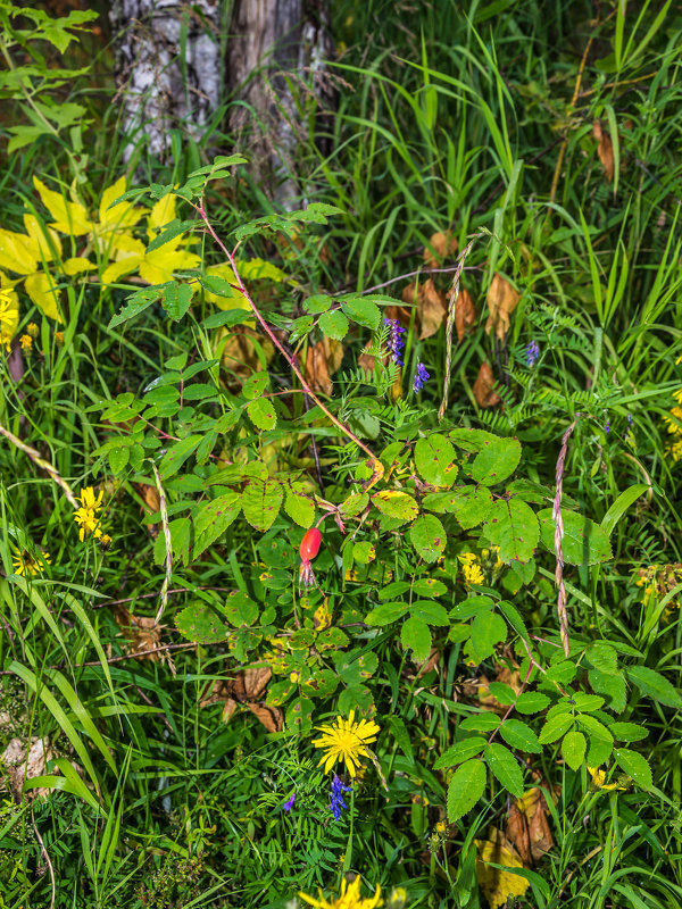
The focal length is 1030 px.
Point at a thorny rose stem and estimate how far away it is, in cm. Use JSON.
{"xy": [276, 340], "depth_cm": 47.1}
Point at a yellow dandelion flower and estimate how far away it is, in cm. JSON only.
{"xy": [346, 742], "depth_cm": 43.6}
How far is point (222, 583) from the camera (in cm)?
54.0
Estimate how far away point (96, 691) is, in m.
0.498
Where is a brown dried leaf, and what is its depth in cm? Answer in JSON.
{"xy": [530, 826], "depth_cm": 46.9}
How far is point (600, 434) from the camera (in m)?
0.521
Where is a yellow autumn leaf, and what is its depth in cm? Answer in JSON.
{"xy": [64, 211], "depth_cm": 60.9}
